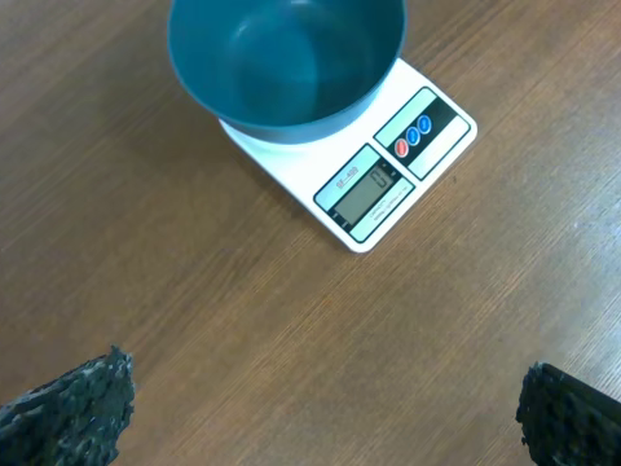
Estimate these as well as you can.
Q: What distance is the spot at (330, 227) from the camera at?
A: Roughly 34.1 centimetres from the viewpoint.
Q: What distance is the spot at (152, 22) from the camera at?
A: Roughly 43.3 centimetres from the viewpoint.
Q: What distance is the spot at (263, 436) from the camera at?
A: Roughly 32.4 centimetres from the viewpoint.
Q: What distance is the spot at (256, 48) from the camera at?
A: Roughly 36.2 centimetres from the viewpoint.
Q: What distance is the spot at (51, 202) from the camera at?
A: Roughly 39.4 centimetres from the viewpoint.
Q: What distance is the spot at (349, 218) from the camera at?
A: Roughly 34.1 centimetres from the viewpoint.
